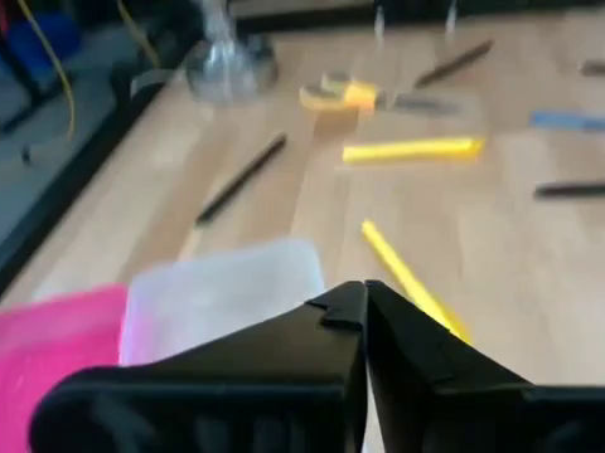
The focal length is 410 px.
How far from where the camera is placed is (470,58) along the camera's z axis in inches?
20.87

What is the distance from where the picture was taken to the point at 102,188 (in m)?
0.449

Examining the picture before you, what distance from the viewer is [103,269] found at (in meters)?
0.360

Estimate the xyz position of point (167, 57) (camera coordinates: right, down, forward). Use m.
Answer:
(-0.207, -0.260, 0.632)

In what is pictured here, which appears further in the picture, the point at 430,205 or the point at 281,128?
the point at 281,128

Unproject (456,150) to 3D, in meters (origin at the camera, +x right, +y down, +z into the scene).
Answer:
(0.150, -0.074, 0.391)

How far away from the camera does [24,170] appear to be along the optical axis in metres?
2.228

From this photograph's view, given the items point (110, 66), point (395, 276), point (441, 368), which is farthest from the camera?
point (110, 66)

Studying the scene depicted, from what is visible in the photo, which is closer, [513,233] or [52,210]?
[513,233]

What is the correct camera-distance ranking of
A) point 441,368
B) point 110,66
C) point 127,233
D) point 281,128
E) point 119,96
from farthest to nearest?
point 110,66 → point 119,96 → point 281,128 → point 127,233 → point 441,368

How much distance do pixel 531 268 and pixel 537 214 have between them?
5.9 cm

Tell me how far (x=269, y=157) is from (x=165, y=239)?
0.453ft

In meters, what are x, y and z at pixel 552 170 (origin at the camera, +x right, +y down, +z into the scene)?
(0.227, -0.051, 0.361)

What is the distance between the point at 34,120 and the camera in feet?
8.702

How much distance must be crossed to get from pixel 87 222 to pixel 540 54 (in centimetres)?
57.2

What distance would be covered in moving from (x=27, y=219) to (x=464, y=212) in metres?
0.413

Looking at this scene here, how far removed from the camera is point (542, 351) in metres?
0.249

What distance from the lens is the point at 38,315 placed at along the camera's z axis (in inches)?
12.12

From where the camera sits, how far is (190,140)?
0.491m

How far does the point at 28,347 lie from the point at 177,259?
0.410ft

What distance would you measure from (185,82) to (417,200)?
0.416 metres

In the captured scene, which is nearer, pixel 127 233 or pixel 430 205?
pixel 430 205

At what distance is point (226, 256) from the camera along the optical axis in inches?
11.99
